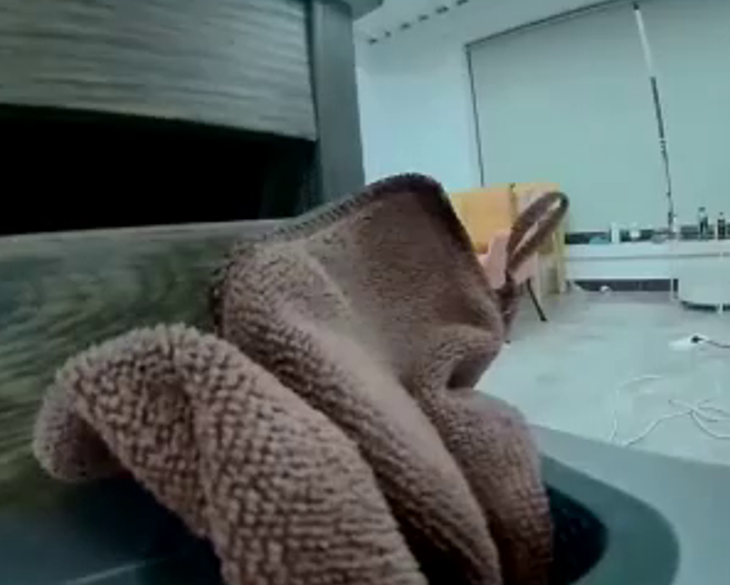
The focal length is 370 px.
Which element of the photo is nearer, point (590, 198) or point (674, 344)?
point (674, 344)

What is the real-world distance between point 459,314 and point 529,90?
3.571 m

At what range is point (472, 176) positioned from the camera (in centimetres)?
331.4

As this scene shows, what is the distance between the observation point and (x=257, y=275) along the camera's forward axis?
0.251ft

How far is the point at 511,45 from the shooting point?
2801mm

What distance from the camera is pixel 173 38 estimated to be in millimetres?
70

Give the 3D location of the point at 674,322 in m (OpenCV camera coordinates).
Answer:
(1.757, 0.223, 1.744)

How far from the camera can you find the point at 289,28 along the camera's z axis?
0.305 ft

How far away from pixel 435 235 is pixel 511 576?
0.277 feet

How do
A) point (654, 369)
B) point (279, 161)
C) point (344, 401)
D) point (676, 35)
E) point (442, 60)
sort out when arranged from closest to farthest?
point (344, 401) → point (279, 161) → point (654, 369) → point (676, 35) → point (442, 60)

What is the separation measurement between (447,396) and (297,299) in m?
0.041

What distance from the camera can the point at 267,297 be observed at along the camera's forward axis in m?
0.076

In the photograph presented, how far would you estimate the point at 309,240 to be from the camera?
8.7 centimetres

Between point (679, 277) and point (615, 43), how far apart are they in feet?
6.511

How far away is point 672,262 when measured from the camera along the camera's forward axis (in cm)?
234.5

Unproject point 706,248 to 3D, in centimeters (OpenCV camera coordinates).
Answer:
(254.9, -25.5, 213.5)

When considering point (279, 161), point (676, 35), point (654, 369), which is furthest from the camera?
point (676, 35)

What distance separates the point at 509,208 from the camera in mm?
2193

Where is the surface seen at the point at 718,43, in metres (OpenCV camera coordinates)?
(2.713, -1.835, 1.727)

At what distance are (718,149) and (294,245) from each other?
135.76 inches

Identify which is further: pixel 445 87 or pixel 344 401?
pixel 445 87

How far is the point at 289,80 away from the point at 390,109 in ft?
13.485

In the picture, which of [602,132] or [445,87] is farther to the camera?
[445,87]
